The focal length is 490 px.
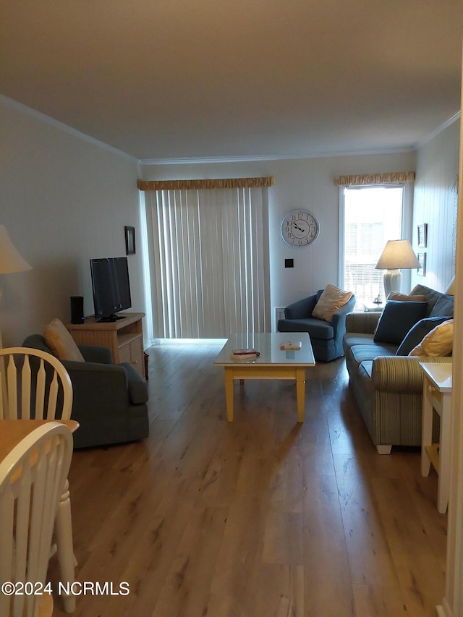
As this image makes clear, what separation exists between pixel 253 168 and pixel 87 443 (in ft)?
14.6

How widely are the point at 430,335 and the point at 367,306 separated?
3383 mm

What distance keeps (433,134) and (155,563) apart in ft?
16.6

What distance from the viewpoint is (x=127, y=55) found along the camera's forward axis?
2898 millimetres

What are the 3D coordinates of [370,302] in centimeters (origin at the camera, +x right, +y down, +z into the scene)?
(186, -8, 659)

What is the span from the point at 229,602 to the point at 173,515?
71 centimetres

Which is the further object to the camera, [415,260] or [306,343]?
[415,260]

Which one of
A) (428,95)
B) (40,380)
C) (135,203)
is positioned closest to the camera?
(40,380)

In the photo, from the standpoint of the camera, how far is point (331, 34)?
2693 mm

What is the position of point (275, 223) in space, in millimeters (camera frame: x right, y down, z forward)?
(604, -1160, 6660)

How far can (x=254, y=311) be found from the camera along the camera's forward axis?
6793 millimetres

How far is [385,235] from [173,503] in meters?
4.88

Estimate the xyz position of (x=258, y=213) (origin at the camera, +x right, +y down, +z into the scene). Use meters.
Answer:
(0.37, -1.28, 6.61)

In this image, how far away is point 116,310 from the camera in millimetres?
4848

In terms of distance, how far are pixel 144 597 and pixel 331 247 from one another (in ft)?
17.3

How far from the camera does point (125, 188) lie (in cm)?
616

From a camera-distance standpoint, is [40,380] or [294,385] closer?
[40,380]

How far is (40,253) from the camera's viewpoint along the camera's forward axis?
4.08 m

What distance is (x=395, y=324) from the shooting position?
4.48 m

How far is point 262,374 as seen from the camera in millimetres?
3869

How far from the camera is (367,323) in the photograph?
16.9 feet

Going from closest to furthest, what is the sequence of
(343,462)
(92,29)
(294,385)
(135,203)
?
1. (92,29)
2. (343,462)
3. (294,385)
4. (135,203)

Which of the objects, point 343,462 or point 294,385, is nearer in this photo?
point 343,462
